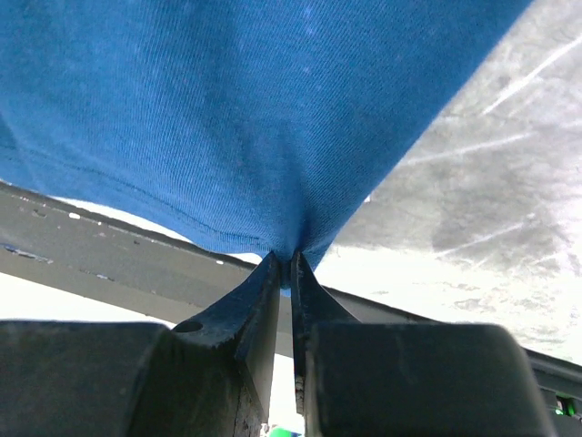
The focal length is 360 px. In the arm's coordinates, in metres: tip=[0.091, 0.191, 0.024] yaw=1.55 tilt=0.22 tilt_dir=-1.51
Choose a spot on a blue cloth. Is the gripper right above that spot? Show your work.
Blue cloth: at (239, 123)
Where the gripper would land: (288, 253)
Gap right in the image ≈ -0.016 m
Gap up in the image ≈ 0.058 m
Image right, in the arm's axes = (cos(yaw), sin(yaw)) = (cos(1.55), sin(1.55)) = (0.021, 1.000)
Image up, in the arm's axes = (-sin(yaw), cos(yaw)) = (-1.000, 0.021)
Move = gap right · image right + gap up · image up = -0.016 · (0.021, 1.000) + 0.058 · (-1.000, 0.021) = (-0.058, -0.015) m
New position = tip + move = (0.091, 0.191) + (-0.058, -0.015) = (0.033, 0.176) m
Distance to move = √((-0.058)² + (-0.015)²) = 0.060 m
Lined up (within 0.02 m)? 0.060 ≥ 0.02, so no
